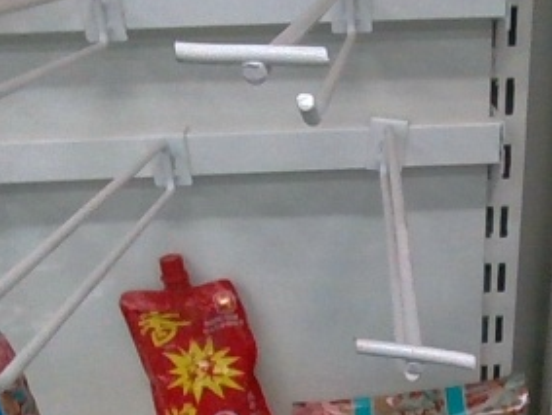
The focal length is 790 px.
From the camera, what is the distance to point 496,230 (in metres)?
0.599

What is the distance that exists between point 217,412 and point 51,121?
0.248 meters

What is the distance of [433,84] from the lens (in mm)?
547

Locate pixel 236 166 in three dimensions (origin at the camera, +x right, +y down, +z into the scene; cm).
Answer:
(-2.5, -2.6, 55.3)

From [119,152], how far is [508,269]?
0.994 ft

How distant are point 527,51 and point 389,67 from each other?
3.90 inches

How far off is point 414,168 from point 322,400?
217 millimetres

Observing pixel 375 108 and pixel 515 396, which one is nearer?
pixel 375 108

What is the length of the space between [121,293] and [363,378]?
0.668 ft

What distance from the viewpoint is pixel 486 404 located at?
2.016 ft

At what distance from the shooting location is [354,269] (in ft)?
1.993

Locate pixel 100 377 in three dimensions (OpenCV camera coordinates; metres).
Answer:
(-0.141, 0.139, 0.659)

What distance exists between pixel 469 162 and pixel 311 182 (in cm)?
11.4

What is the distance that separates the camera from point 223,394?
0.629m

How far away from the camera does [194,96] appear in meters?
0.554

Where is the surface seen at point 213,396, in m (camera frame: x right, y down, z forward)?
(-0.050, 0.151, 0.629)

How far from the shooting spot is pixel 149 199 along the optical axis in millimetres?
586

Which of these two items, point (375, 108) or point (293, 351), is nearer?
point (375, 108)

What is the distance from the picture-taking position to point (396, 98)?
1.808 ft

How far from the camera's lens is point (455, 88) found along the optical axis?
547 millimetres
